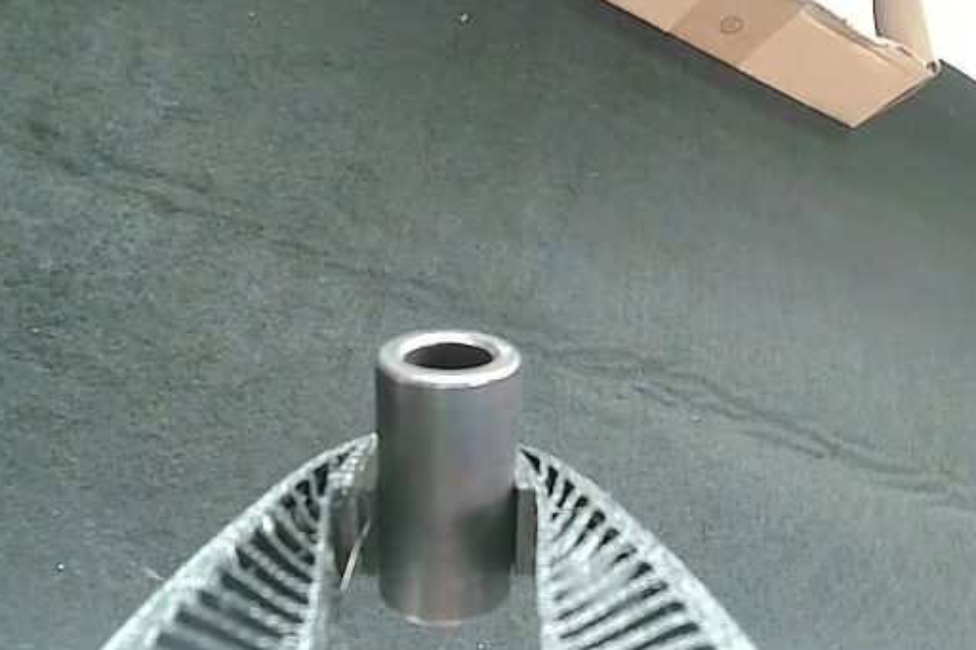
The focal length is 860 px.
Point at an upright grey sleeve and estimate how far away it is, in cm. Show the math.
Pixel: (447, 469)
Edge pixels: (378, 476), (514, 478)
Size in the image = sqrt((514 - 378)**2 + (478 - 476)**2) = 136 px
Real size ~ 1.9 cm
Depth = focal length * real size / size in the image = 860 * 1.9 / 136 = 12.0 cm
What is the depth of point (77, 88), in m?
0.26
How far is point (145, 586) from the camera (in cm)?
21.3
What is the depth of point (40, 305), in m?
0.23
